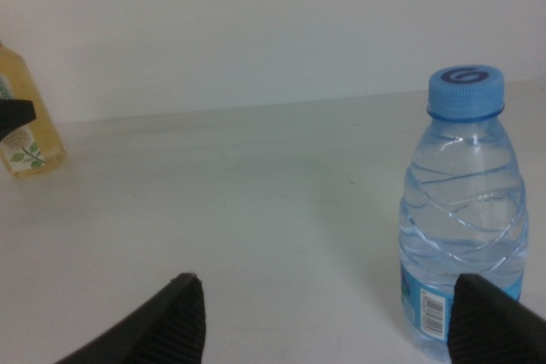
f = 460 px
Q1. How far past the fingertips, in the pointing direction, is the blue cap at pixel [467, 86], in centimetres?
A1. 8.7

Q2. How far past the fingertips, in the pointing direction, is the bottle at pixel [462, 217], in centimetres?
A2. 8.7

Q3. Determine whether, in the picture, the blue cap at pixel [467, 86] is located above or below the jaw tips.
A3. Above

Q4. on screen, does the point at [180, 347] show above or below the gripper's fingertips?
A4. Below

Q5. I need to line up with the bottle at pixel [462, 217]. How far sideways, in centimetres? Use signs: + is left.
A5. -6.4

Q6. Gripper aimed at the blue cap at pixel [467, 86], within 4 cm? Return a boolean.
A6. False

